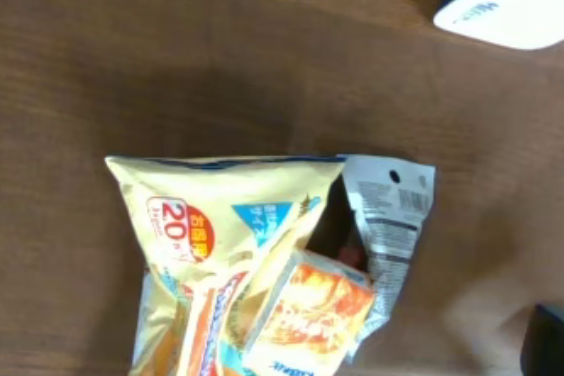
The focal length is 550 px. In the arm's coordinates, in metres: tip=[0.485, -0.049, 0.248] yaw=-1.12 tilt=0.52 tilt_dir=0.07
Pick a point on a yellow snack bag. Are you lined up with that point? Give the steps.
Yellow snack bag: at (224, 212)
Going straight down, the gripper lands at: (177, 220)
Gap right in the picture ≈ 0.024 m
Gap up in the picture ≈ 0.003 m
Picture right, in the arm's axes = (cos(yaw), sin(yaw)) = (cos(-1.12), sin(-1.12)) = (0.436, -0.900)
Picture up, in the arm's axes = (-sin(yaw), cos(yaw)) = (0.900, 0.436)
Move = gap right × picture right + gap up × picture up = 0.024 × (0.436, -0.900) + 0.003 × (0.900, 0.436) = (0.013, -0.020) m
New position = tip + move = (0.485, -0.049) + (0.013, -0.020) = (0.498, -0.069) m
Distance to move = √(0.013² + (-0.020)²) = 0.024 m
Lined up (within 0.02 m)? 0.024 ≥ 0.02, so no
